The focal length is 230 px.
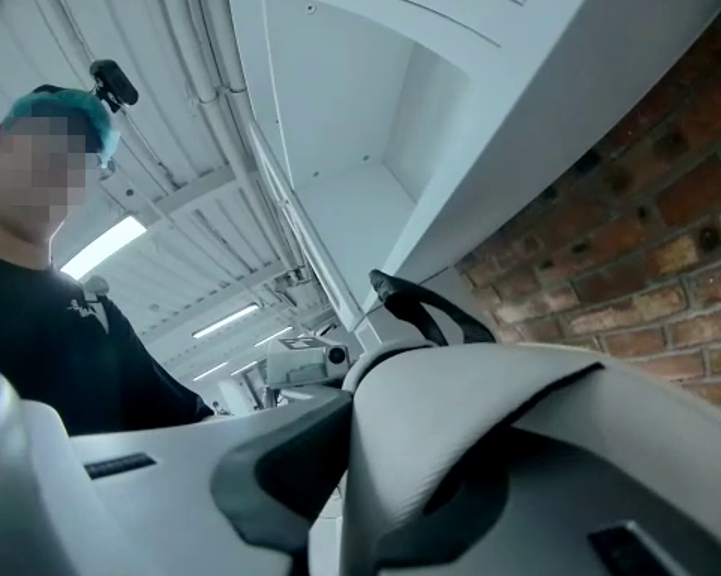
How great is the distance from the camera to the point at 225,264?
9.063 feet

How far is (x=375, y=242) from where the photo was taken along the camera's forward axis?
46.1 cm

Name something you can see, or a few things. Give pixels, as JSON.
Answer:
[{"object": "red brick wall", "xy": [700, 192]}]

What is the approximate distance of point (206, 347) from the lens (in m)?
3.751

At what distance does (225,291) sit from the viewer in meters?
3.168

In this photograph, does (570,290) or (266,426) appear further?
(570,290)

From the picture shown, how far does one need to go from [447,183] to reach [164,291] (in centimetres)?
347.3

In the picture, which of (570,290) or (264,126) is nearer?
(570,290)

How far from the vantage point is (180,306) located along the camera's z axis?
2920 millimetres

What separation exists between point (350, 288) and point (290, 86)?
0.349 m

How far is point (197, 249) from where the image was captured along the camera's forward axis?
7.279ft

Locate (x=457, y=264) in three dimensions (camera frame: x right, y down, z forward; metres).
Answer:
(0.258, -0.062, 0.572)

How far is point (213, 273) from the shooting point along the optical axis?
2.765 metres

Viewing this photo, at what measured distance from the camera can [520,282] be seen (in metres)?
0.407

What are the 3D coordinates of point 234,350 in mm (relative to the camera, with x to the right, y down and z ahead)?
(-2511, 1238, 4141)

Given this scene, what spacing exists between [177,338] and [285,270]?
2.158m

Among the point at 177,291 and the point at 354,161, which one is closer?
the point at 354,161

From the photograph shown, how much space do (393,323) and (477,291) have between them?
0.280 m
